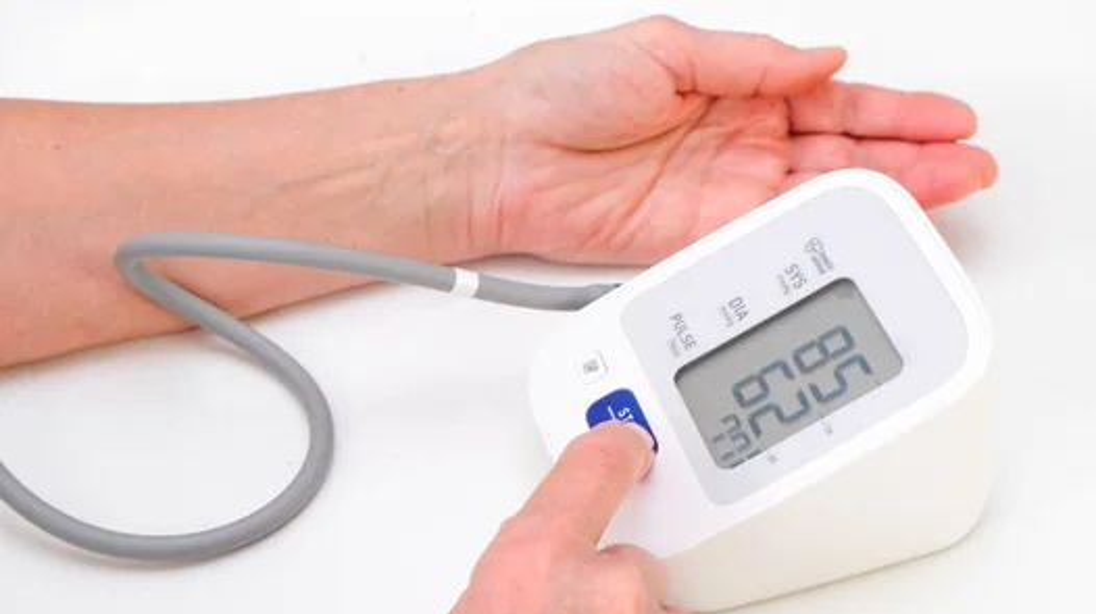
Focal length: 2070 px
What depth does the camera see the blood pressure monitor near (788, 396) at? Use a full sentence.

Along the camera's viewing axis, the blood pressure monitor near (788, 396) is 59 centimetres out.

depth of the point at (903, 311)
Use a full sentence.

The image puts the point at (903, 311) at a depth of 59 centimetres.

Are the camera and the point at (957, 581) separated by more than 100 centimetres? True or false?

false

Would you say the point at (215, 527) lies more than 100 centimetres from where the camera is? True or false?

false

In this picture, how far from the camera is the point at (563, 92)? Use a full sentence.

The image puts the point at (563, 92) at a depth of 69 centimetres.

